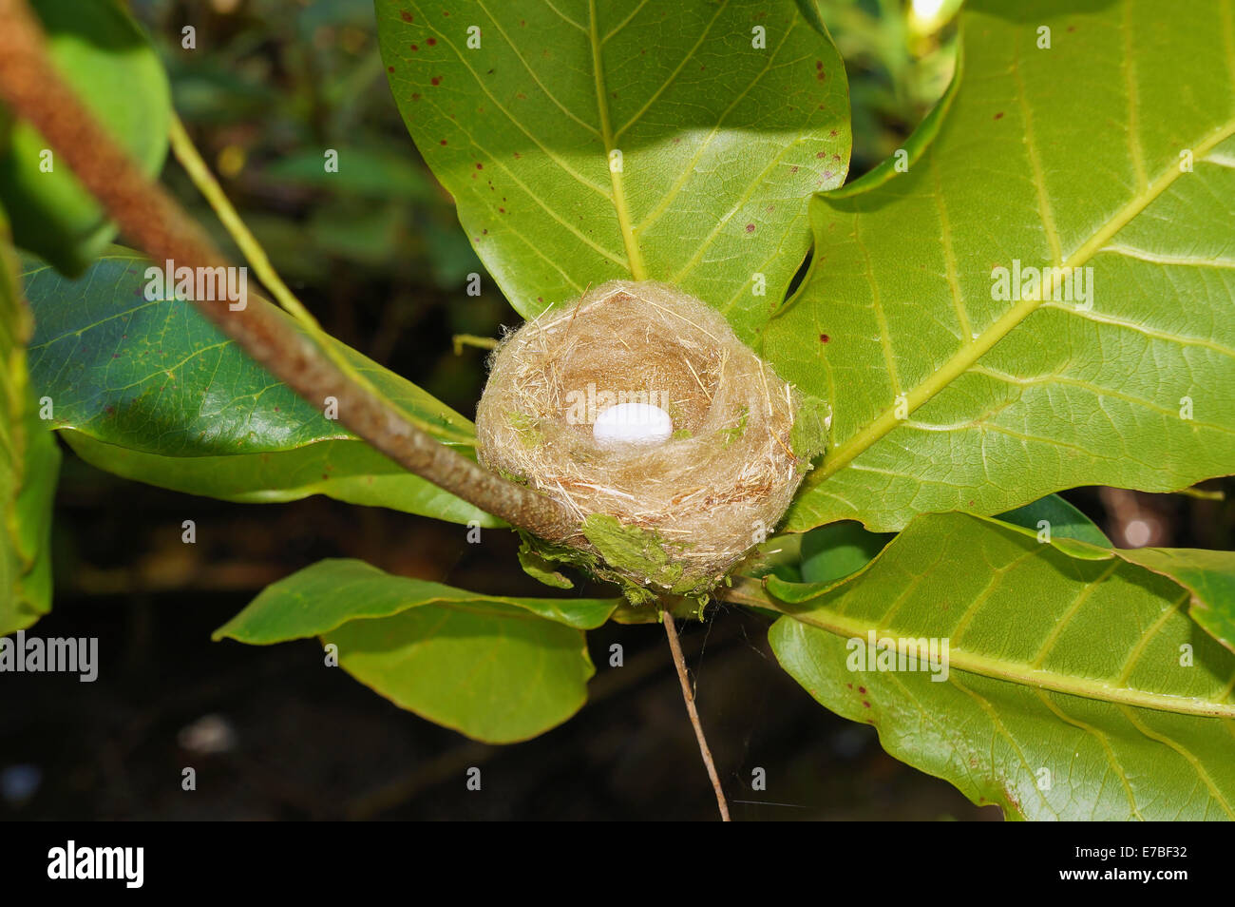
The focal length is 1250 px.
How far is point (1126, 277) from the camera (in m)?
0.162
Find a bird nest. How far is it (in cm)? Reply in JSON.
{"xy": [657, 476], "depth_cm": 21.4}
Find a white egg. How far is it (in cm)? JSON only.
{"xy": [631, 425], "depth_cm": 24.5}
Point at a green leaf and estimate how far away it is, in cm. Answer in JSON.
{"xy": [209, 403], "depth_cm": 18.3}
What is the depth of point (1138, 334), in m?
0.165
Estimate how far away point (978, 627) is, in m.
0.182
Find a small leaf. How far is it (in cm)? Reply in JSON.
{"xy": [373, 600], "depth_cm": 18.4}
